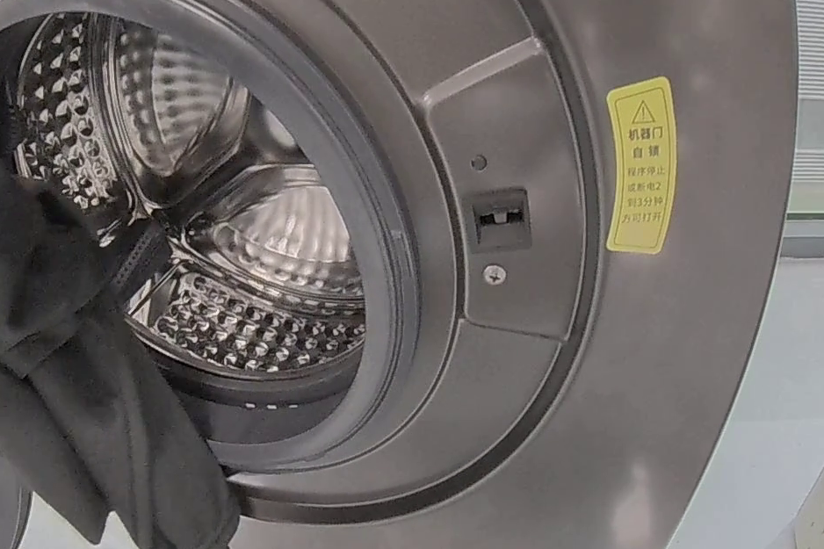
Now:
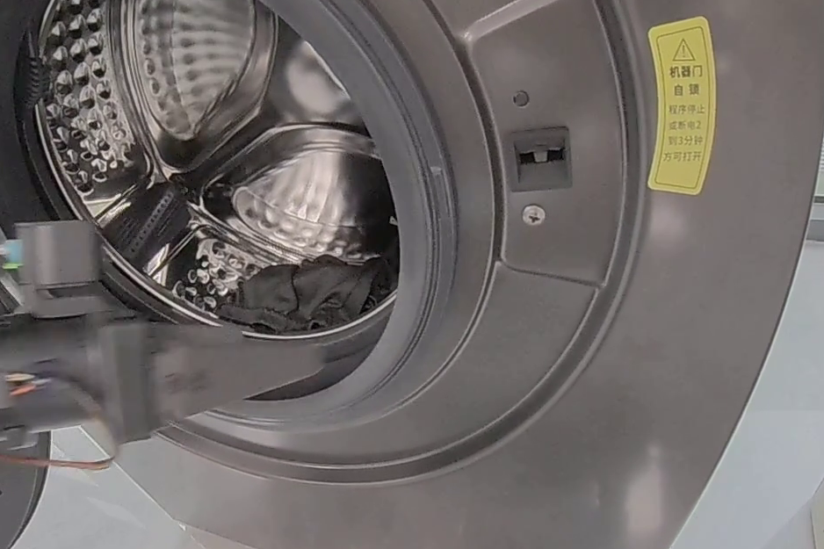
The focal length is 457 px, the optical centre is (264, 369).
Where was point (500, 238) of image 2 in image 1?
[462, 295]
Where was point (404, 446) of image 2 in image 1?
[379, 488]
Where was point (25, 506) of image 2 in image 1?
[9, 543]
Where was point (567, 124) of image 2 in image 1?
[526, 186]
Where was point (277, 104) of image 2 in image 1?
[255, 142]
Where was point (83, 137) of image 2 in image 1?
[65, 174]
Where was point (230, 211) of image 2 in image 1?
[211, 246]
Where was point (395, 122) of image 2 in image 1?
[354, 185]
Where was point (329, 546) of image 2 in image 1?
out of view
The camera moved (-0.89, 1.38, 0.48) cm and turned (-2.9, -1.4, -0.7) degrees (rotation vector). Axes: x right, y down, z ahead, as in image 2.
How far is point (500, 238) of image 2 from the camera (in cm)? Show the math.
Same point in image 1: (462, 295)
Lens distortion: too large to triangulate
Depth by eye ≈ 16.0 cm
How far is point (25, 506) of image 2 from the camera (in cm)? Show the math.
Same point in image 1: (9, 543)
Lens distortion: too large to triangulate
Depth by eye ≈ 42.2 cm
